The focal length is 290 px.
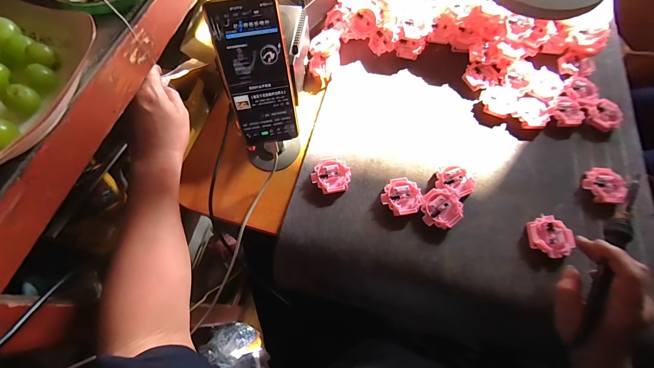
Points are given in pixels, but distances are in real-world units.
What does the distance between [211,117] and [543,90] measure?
1.813 feet

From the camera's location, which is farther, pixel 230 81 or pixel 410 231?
pixel 410 231

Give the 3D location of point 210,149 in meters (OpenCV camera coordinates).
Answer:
(-0.183, -0.054, 0.454)

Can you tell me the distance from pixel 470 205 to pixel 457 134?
0.145 metres

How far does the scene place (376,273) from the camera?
385mm

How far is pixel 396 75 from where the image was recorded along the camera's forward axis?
511mm

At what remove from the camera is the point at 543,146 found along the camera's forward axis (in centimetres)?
46.0

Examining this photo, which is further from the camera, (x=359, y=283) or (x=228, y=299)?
(x=228, y=299)

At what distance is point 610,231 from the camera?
32.6 cm

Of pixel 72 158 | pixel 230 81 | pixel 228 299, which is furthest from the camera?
pixel 228 299

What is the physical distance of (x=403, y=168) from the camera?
1.416ft

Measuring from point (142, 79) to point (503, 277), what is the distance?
50.5 centimetres

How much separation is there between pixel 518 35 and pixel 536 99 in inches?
4.42

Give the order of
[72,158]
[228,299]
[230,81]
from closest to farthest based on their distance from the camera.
[72,158] < [230,81] < [228,299]

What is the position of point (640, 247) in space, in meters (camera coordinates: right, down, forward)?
(0.431, 0.087, 0.400)

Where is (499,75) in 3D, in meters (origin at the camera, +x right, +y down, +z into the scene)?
(0.293, -0.184, 0.493)

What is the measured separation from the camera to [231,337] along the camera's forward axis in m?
0.902

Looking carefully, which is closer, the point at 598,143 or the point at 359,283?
the point at 359,283

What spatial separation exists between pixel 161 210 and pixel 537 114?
0.561 meters

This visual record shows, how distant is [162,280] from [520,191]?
0.484 meters

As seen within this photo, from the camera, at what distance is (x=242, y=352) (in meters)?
0.892

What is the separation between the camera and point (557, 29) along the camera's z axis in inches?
19.51

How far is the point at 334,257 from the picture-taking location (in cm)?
38.6
